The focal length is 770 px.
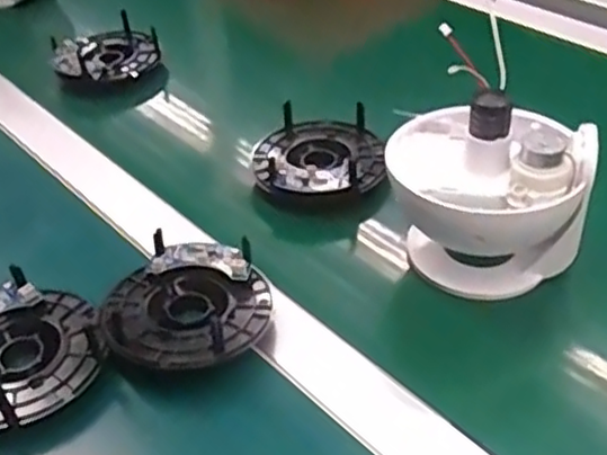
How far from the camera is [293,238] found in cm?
58.6

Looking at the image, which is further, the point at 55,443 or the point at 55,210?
the point at 55,210

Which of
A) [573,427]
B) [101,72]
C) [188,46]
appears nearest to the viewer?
[573,427]

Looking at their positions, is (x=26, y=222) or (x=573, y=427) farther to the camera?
(x=26, y=222)

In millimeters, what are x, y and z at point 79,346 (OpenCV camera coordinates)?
(-129, 68, 438)

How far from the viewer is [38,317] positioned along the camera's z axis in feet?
1.524

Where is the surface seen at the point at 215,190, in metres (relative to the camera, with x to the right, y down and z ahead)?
(-0.071, -0.030, 0.622)

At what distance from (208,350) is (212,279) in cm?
6.4

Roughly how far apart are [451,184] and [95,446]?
250 millimetres

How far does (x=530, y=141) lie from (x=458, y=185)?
49 millimetres

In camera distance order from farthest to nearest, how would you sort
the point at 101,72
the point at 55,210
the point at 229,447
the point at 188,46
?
the point at 188,46 > the point at 101,72 > the point at 55,210 > the point at 229,447

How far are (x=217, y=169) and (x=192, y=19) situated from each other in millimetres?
783

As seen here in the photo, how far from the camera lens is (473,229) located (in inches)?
16.79

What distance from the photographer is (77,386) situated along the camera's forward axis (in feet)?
1.400

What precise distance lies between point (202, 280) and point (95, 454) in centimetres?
12.3

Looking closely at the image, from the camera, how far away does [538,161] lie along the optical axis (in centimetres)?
42.5

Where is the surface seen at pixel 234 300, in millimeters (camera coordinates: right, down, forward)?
(-42, 44, 464)

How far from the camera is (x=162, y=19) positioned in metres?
1.328

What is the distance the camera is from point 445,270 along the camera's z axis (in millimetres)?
530

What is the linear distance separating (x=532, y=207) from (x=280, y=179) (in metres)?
0.187

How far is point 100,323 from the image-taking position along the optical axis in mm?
452

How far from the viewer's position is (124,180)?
2.464 feet
